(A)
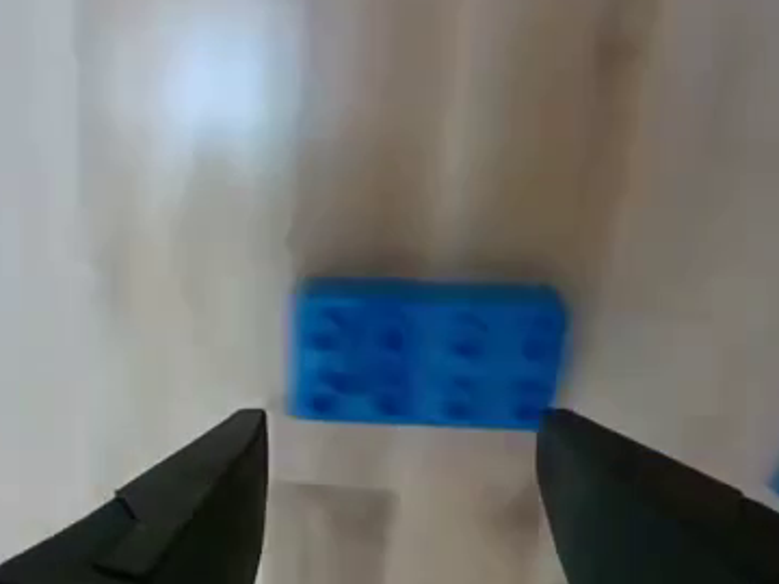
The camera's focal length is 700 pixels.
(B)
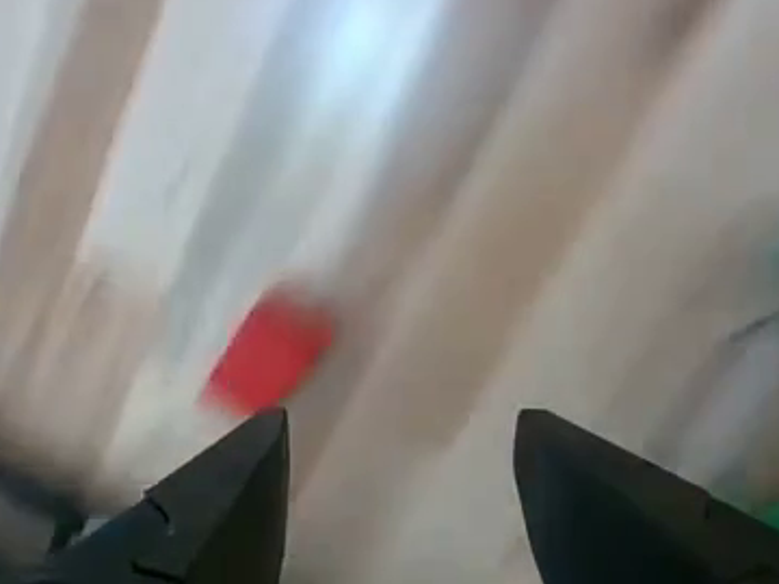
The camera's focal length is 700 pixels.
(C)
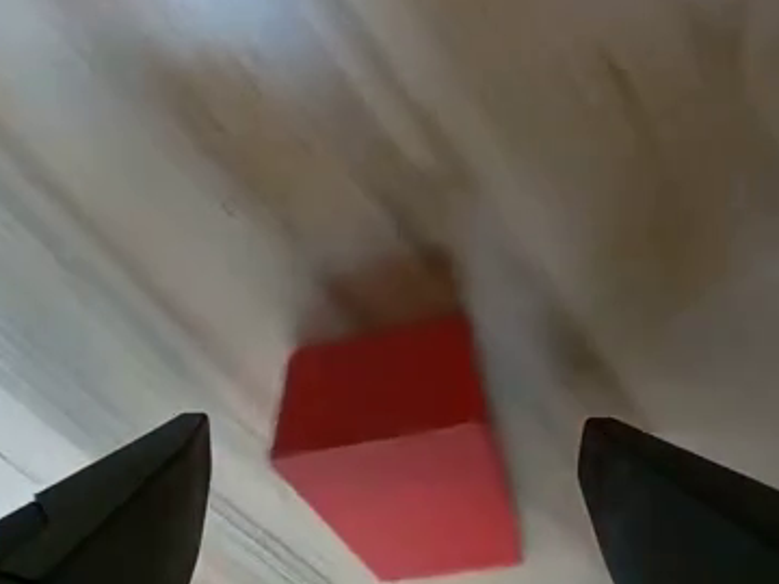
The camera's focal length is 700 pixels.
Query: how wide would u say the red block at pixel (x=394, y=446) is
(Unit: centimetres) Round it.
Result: roughly 3 centimetres
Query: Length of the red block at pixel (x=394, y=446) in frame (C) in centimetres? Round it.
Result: roughly 4 centimetres
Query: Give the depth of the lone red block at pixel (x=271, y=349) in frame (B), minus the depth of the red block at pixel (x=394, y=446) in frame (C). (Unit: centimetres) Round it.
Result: 18 centimetres
